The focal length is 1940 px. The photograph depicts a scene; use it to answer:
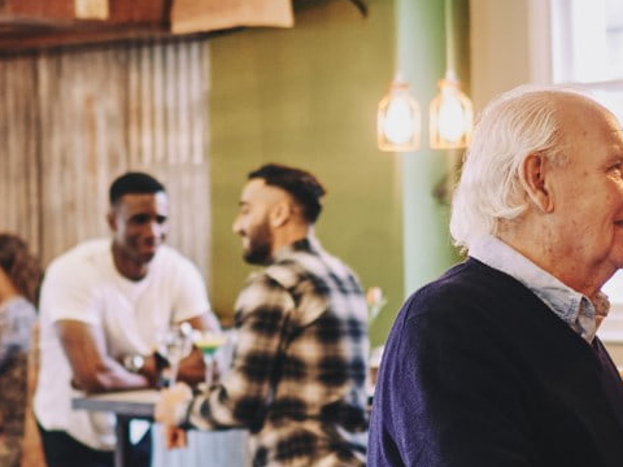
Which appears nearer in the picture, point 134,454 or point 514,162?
point 514,162

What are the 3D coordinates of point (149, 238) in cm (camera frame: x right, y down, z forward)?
(-50, 1, 613)

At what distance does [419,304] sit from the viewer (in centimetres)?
188

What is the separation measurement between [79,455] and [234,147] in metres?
2.11

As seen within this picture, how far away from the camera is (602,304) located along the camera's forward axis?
1966 millimetres

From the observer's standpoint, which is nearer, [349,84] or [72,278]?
[72,278]

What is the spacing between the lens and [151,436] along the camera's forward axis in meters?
6.08

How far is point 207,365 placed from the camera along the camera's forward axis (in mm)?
5650

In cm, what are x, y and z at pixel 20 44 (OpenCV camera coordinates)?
(-125, -81, 844)

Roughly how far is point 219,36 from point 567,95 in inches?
237

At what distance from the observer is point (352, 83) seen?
292 inches

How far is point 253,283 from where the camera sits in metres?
4.30

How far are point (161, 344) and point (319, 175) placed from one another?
1583 mm

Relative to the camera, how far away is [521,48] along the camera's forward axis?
7.53m

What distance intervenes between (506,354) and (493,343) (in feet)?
0.06

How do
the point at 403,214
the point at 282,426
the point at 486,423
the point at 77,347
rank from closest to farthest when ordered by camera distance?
1. the point at 486,423
2. the point at 282,426
3. the point at 77,347
4. the point at 403,214

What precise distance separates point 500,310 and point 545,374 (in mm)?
74

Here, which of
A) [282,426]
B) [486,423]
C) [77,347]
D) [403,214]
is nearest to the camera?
[486,423]

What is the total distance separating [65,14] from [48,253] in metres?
1.63

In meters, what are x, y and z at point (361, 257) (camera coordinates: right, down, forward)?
(0.19, 0.09, 7.46)

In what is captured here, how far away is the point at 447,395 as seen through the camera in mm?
1796

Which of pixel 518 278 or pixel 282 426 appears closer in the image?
pixel 518 278

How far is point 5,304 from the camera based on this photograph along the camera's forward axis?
21.2 ft
